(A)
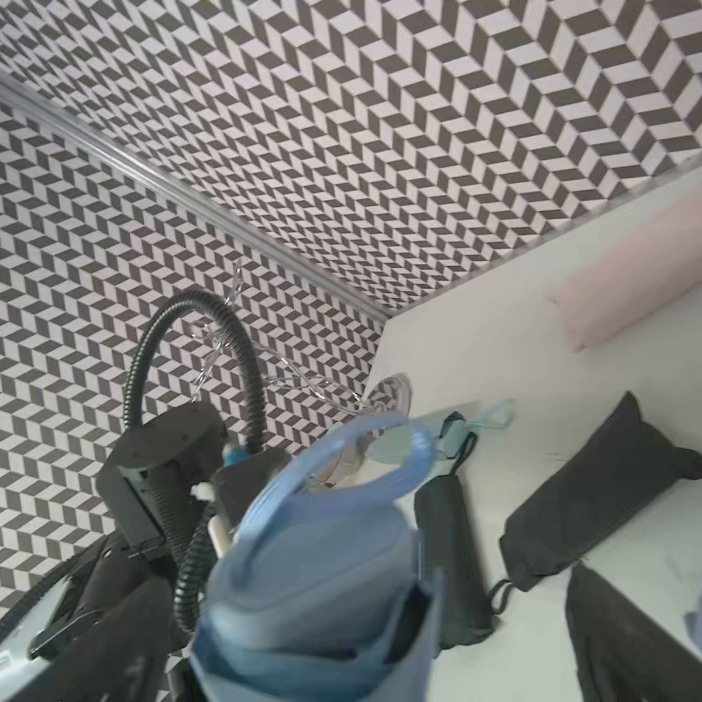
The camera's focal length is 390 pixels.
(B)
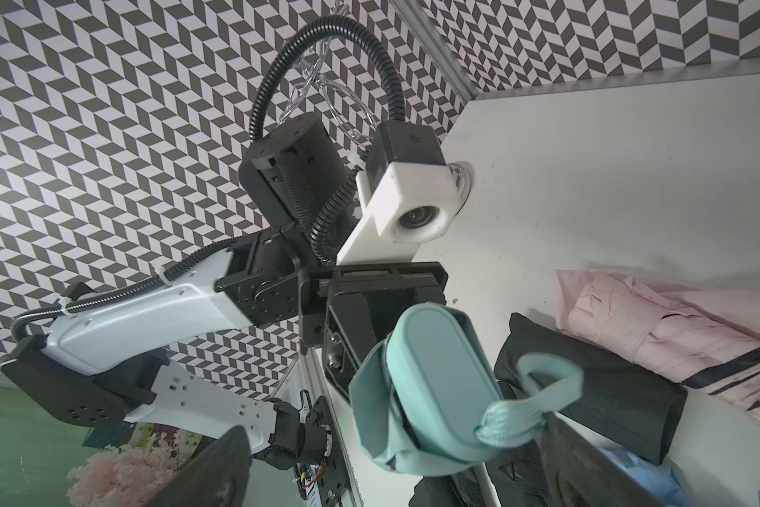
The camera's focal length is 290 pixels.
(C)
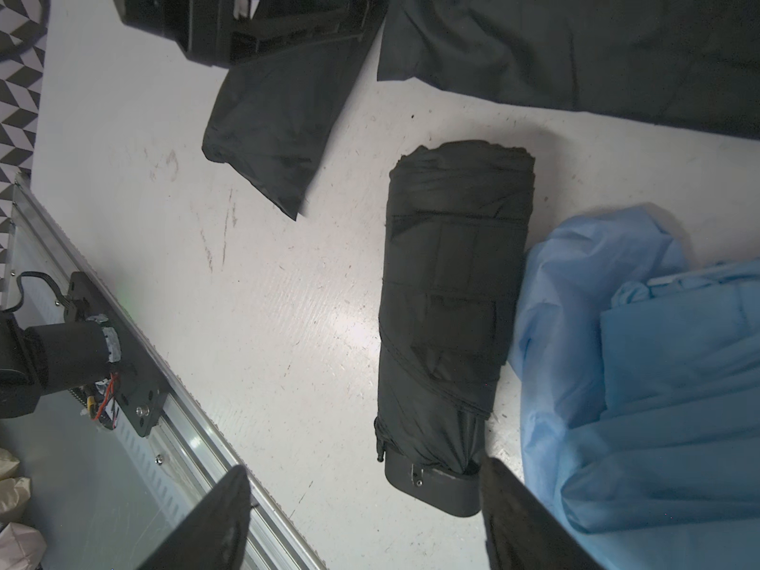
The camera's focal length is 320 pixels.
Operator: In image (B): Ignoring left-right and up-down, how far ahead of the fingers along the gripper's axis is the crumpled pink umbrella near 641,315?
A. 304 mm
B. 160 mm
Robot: B
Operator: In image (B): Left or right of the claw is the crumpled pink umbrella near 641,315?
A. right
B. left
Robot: A
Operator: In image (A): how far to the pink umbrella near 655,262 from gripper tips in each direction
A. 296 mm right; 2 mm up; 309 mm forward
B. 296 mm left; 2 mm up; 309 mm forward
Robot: A
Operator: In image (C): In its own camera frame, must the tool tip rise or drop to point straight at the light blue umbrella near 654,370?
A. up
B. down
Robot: A
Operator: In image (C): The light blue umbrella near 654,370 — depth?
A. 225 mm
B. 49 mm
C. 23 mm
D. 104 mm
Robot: D
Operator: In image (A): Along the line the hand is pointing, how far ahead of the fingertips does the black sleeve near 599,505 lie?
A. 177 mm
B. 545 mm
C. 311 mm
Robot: A
